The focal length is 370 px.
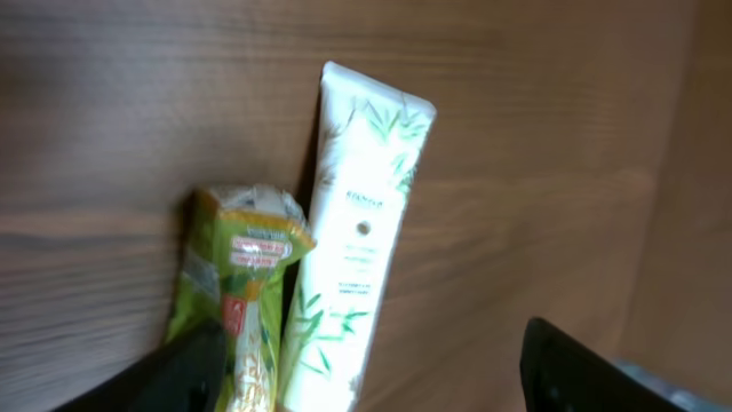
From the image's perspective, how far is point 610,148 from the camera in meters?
0.50

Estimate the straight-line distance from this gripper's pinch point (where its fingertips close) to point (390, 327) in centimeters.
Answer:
20.2

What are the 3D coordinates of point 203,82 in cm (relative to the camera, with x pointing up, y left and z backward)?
(5.7, 7.5, -16.9)

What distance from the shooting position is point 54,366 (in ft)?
0.51

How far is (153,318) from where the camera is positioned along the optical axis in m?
0.17

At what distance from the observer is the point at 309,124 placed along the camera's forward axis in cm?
20.8

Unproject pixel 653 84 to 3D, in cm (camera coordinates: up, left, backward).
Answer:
(19.0, -44.2, -56.7)

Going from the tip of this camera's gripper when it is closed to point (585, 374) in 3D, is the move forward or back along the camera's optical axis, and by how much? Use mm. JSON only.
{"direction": "back", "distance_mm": 28}

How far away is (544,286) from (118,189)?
1.487 ft

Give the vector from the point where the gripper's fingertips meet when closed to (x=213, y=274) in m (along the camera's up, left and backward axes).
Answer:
(0.007, 0.061, -0.053)

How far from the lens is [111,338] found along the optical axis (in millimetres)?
165

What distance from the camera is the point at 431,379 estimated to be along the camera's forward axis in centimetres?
33.7

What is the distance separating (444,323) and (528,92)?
0.745 feet

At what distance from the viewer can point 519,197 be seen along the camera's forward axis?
374mm

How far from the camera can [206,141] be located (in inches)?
6.89

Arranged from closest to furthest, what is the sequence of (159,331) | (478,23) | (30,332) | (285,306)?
1. (30,332)
2. (159,331)
3. (285,306)
4. (478,23)

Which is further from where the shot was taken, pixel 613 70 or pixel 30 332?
pixel 613 70

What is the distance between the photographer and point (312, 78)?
203 millimetres

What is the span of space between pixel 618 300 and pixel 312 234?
0.70 m

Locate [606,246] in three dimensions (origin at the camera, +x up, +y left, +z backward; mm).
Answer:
(-62, -372, -573)

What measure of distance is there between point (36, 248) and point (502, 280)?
36.7cm

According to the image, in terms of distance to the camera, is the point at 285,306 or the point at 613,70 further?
the point at 613,70

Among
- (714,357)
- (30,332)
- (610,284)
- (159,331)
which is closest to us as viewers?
(30,332)

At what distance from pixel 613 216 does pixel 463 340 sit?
0.37m

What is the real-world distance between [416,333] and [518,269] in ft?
0.52

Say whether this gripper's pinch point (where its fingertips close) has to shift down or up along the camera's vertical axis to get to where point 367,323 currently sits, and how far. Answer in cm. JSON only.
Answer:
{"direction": "down", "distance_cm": 3.3}

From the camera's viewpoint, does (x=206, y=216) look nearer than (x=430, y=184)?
Yes
